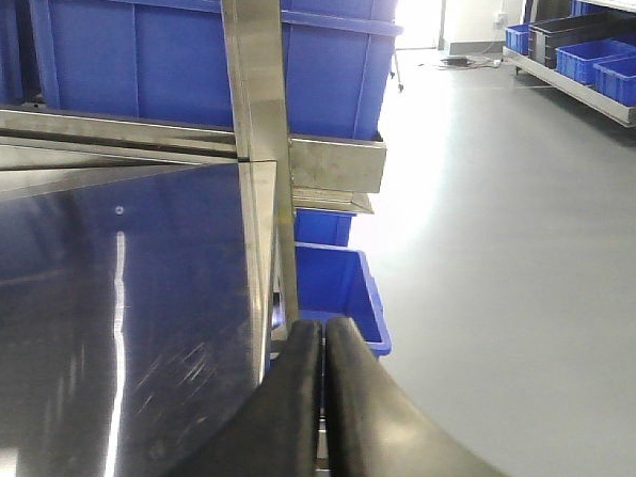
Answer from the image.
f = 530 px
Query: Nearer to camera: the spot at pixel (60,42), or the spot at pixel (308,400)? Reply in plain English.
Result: The spot at pixel (308,400) is nearer the lens.
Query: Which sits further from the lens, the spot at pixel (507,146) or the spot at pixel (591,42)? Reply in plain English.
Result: Looks like the spot at pixel (591,42).
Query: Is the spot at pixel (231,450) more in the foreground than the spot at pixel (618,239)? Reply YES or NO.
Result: YES
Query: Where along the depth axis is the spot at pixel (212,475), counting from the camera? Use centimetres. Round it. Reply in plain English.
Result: Looks like 6cm.
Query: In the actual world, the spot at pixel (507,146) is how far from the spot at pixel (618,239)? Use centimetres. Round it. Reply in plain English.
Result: About 107cm.
